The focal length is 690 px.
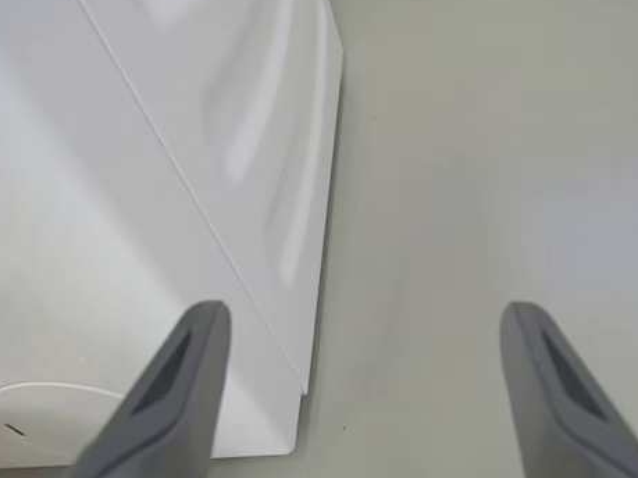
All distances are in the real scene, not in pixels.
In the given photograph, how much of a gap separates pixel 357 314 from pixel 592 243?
167 mm

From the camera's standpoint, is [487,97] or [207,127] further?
[487,97]

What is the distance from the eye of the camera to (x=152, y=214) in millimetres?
279

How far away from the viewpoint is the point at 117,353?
0.330 metres

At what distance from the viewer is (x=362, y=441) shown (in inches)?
16.67

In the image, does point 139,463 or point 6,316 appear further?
point 6,316

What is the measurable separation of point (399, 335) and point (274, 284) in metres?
0.107

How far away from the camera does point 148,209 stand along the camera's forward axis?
0.902ft

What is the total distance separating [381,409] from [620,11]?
0.419 metres

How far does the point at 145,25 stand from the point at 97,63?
0.135 feet

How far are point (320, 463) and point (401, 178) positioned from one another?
23.3cm

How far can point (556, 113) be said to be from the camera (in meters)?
0.541

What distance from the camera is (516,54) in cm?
60.1

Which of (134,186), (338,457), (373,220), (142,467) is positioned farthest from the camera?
(373,220)

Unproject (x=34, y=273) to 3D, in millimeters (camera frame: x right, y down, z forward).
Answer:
(-116, 14, 282)

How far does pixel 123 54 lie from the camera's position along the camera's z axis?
0.262 m

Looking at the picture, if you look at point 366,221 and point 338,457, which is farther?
point 366,221

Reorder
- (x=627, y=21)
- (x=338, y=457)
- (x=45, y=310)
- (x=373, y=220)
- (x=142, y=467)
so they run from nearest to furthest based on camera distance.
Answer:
(x=142, y=467) < (x=45, y=310) < (x=338, y=457) < (x=373, y=220) < (x=627, y=21)

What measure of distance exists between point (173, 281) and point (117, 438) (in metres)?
0.215

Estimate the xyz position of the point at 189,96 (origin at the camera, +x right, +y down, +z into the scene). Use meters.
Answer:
(-0.060, -0.066, 0.317)

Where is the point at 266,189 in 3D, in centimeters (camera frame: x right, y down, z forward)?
(-3.1, -2.9, 40.3)

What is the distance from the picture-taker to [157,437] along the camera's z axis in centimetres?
8.0

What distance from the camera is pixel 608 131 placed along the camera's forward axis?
0.514m
